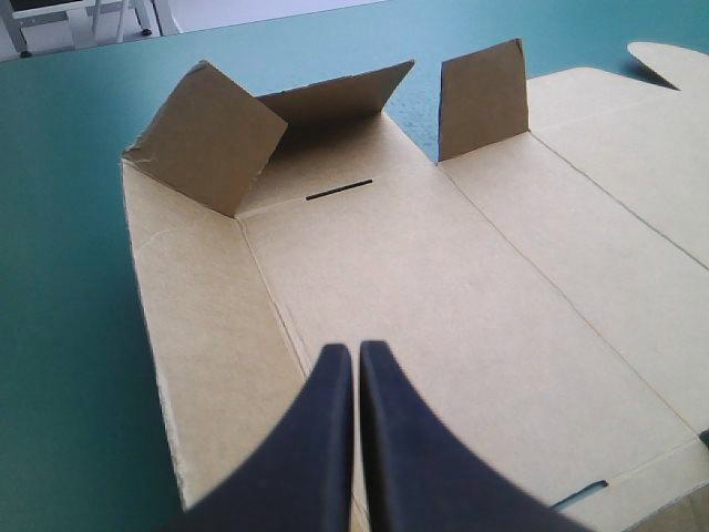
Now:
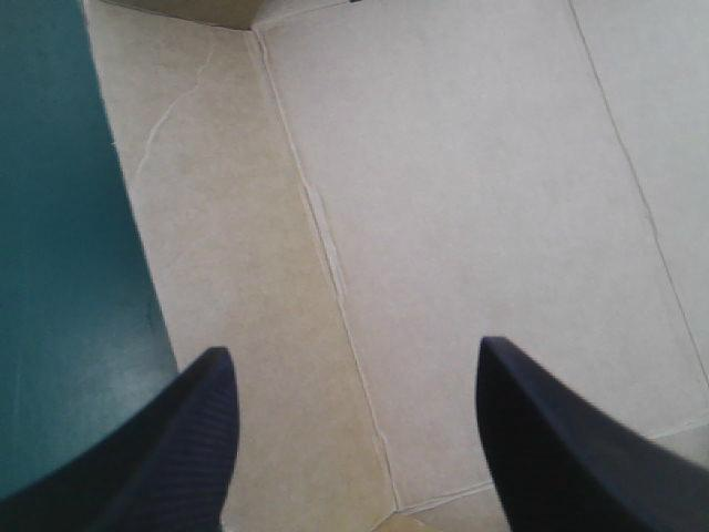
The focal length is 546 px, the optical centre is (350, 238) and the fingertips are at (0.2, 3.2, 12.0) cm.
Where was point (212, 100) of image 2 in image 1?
[203, 237]
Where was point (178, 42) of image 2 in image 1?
[183, 204]
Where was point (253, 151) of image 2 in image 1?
[232, 270]
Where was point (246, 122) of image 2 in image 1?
[228, 256]
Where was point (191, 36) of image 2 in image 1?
[192, 205]
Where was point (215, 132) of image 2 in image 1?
[204, 251]
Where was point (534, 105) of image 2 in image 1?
[450, 238]
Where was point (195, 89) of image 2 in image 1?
[191, 228]
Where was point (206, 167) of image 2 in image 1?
[194, 263]
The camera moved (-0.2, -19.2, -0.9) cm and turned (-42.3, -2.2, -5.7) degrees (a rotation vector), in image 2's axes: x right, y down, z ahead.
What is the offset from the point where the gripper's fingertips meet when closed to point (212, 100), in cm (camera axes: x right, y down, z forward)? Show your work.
Same point in image 1: (203, 237)
Lens distortion: small
With the camera's turn undone = (203, 237) rotated by (42.3, 2.2, 5.7) degrees = (204, -279)
Parallax in y = -279 - 100 = -379 px
Pixels from centre = -279 - 238 = -517 px
Depth = (focal length * move down - pixels from centre * move ahead) / parallax = (546 * (-19.2) - (-517) * (-0.9)) / (-379) = (-10483.2 - 465.3) / (-379) = -10948.5 / (-379) = 28.9 cm
Right of the camera = (x - centre x) * depth / focal length = (212 - 350) * 28.9 / 546 = -7.3 cm
Down from the camera = (y - centre y) * depth / focal length = (100 - 238) * 28.9 / 546 = -7.3 cm
From the fingertips = (right, down, depth) - fingertips = (-7.3, -7.3, 28.9) - (0.2, 3.2, 12.0) = (-7.5, -10.5, 16.9) cm
Would closing now pinch that exact spot? no
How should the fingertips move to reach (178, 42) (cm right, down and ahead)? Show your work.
Same point in image 1: (183, 204)
Lens distortion: small
With the camera's turn undone = (183, 204) rotated by (42.3, 2.2, 5.7) degrees = (170, -347)
Parallax in y = -347 - 42 = -389 px
Pixels from centre = -347 - 238 = -585 px
Depth = (focal length * move down - pixels from centre * move ahead) / parallax = (546 * (-19.2) - (-585) * (-0.9)) / (-389) = (-10483.2 - 526.5) / (-389) = -11009.7 / (-389) = 28.3 cm
Right of the camera = (x - centre x) * depth / focal length = (178 - 350) * 28.3 / 546 = -8.9 cm
Down from the camera = (y - centre y) * depth / focal length = (42 - 238) * 28.3 / 546 = -10.2 cm
From the fingertips = (right, down, depth) - fingertips = (-8.9, -10.2, 28.3) - (0.2, 3.2, 12.0) = (-9.1, -13.4, 16.3) cm
Would closing now pinch that exact spot? no
